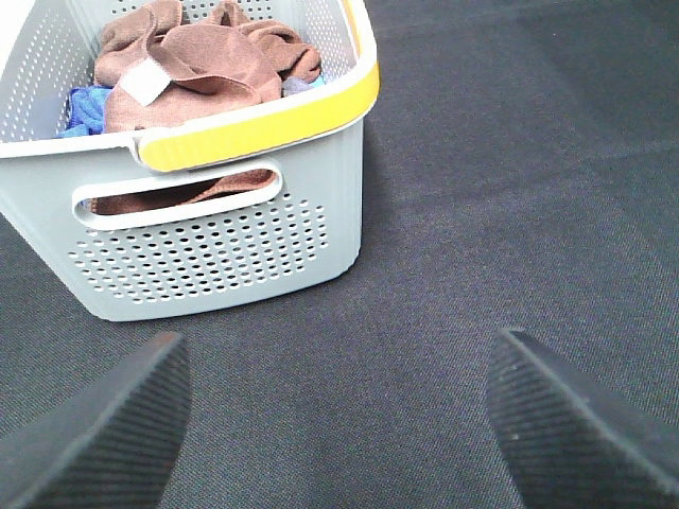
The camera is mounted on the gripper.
(1) Quick one: depth of the towel seen at [207, 58]? Answer in a sentence.
Solution: The camera is separated from the towel seen at [207, 58] by 540 mm.
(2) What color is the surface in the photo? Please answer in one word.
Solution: Black.
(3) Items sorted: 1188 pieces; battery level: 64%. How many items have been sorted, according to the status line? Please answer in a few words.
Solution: 1188 pieces.
(4) Between point [61, 456] and point [346, 249], what's closest to the camera? Answer in a sentence.
Solution: Of point [61, 456] and point [346, 249], the shallower in depth is point [61, 456].
(5) Say how far the blue cloth seen at [86, 106] is from the towel seen at [207, 58]. Answer in a sentence.
Solution: The direct distance between the blue cloth seen at [86, 106] and the towel seen at [207, 58] works out to 129 mm.
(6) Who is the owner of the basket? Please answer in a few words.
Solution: The photo cannot tell.
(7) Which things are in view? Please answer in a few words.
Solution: A basket, brown and blue cloths, a dark fabric surface, and gripper fingers.
